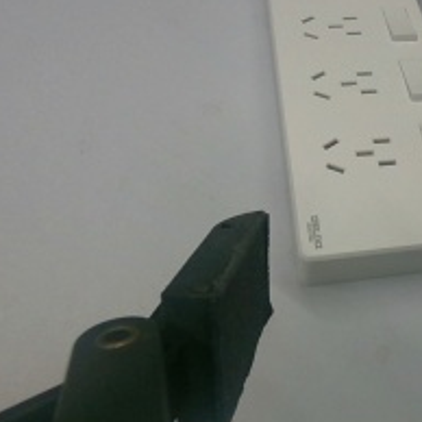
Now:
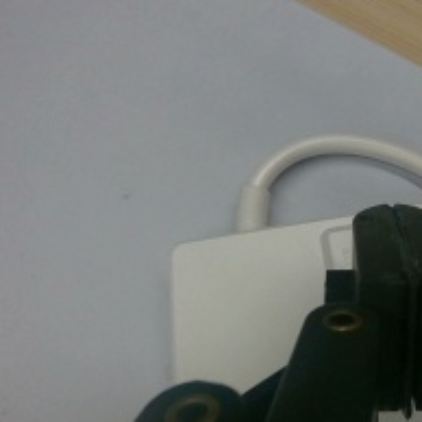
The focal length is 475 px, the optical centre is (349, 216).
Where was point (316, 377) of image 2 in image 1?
on the gripper
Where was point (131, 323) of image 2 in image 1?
[236, 1]
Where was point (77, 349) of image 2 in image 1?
[210, 7]
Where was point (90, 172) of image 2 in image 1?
out of view
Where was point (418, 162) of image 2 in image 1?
out of view
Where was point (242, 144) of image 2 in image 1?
out of view
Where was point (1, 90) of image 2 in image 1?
out of view
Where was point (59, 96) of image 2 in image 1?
out of view
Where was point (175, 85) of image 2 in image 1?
out of view
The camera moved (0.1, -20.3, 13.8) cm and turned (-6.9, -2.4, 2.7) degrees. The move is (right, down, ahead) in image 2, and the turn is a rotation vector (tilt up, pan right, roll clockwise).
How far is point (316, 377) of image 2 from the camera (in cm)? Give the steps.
In image 1: it moves with the camera, so can't triangulate
Estimated depth ≈ 6.1 cm
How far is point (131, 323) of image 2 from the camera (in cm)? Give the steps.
In image 1: (236, 1)
Lens distortion: small
Without the rotation = (236, 1) rotated by (6.9, 2.4, -2.7) degrees = (238, -64)
Parallax in y = -64 - 323 = -387 px
Pixels from centre = -64 - 216 = -280 px
Depth = (focal length * move down - pixels from centre * move ahead) / parallax = (475 * (-20.3) - (-280) * 13.8) / (-387) = (-9642.5 - (-3864)) / (-387) = -5778.5 / (-387) = 14.9 cm
